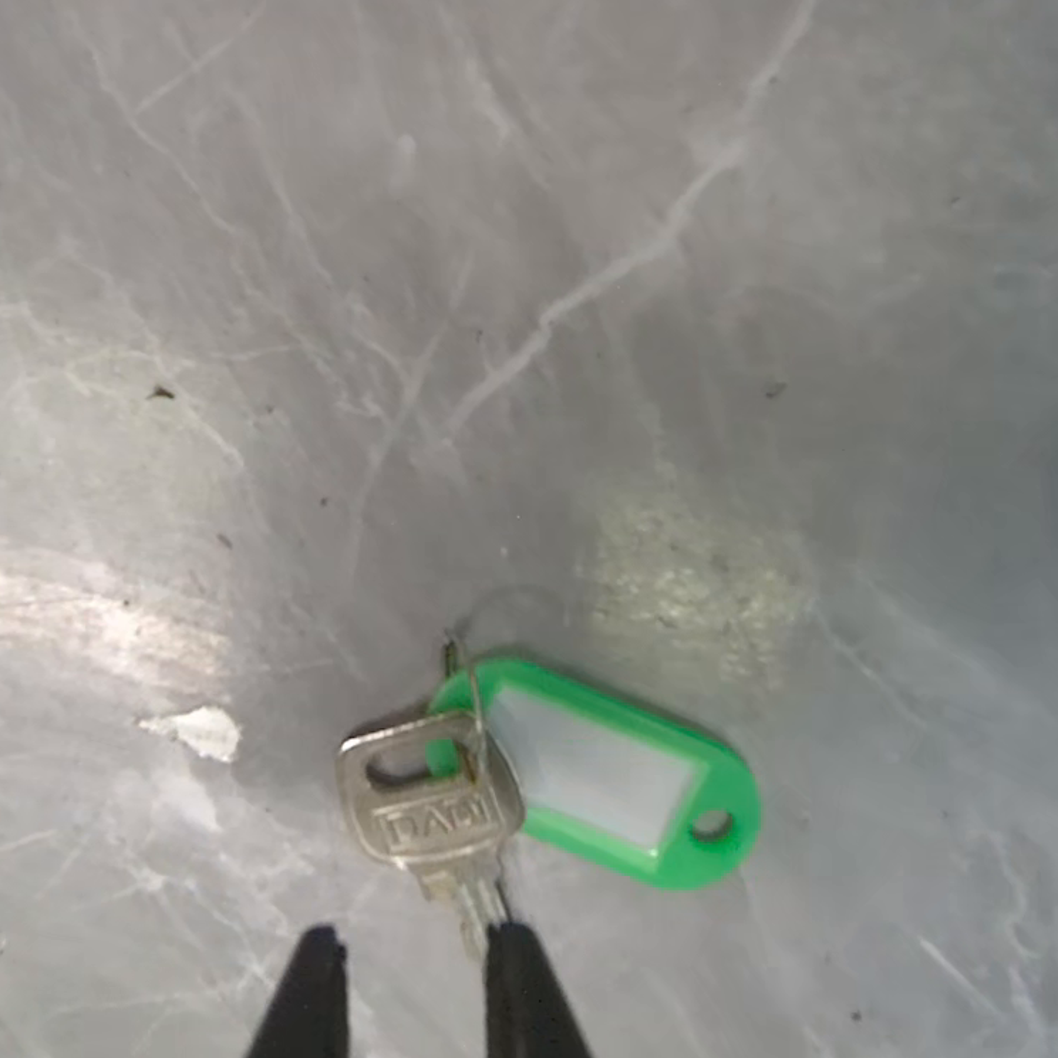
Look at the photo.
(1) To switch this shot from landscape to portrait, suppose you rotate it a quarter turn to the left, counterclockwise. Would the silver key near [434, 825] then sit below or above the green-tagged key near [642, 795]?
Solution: Below
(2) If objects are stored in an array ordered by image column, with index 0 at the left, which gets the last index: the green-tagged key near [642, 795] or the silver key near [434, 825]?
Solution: The green-tagged key
